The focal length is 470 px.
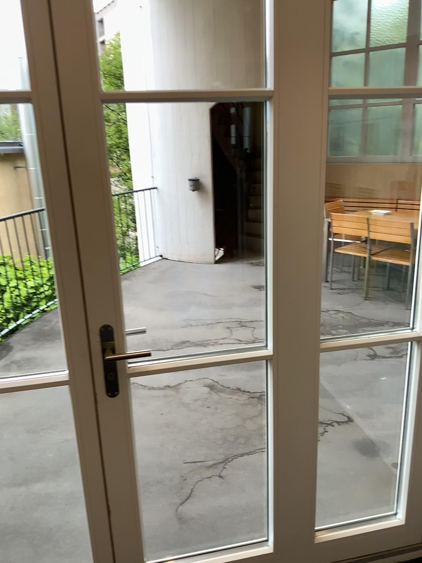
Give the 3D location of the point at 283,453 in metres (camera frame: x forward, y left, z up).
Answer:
(1.60, -0.25, -0.61)

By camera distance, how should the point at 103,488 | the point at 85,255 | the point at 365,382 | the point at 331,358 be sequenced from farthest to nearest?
the point at 331,358, the point at 365,382, the point at 103,488, the point at 85,255

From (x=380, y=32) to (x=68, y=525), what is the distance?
8.50 ft

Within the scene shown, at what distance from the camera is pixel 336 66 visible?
2.49 meters

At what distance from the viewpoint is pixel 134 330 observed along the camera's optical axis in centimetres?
407

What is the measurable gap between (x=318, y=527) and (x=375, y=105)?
1.82m

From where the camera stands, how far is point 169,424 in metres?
2.74

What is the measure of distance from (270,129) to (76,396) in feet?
3.15

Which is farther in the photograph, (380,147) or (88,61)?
(380,147)

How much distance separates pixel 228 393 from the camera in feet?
10.1

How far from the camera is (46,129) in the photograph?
3.91ft

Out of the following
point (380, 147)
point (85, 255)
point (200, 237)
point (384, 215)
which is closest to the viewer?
point (85, 255)

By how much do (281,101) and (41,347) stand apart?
2.91 metres

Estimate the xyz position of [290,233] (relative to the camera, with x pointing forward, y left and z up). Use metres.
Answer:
(1.40, -0.24, 0.13)

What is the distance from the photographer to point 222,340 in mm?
3955

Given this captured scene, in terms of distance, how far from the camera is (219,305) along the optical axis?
4.18 metres

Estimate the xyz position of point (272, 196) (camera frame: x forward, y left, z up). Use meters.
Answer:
(1.37, -0.18, 0.23)

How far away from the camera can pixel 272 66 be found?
127cm

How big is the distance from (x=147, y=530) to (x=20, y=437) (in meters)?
1.05

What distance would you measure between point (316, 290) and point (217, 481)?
1.28 metres

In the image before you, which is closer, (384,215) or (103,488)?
(103,488)

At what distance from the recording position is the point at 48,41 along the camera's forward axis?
1.12 metres

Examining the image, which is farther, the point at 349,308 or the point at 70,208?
the point at 349,308
